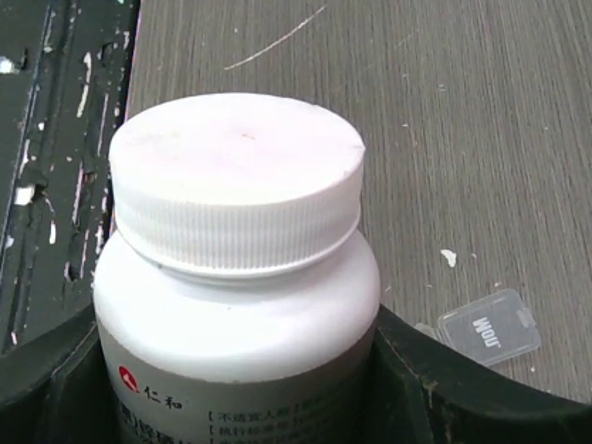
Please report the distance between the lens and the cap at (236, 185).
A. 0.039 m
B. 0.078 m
B.
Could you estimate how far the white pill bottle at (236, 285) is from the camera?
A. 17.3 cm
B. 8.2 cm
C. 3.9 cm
B.
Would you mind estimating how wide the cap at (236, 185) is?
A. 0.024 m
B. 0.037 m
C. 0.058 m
B.
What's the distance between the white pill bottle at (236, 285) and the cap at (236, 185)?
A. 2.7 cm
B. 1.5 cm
B.
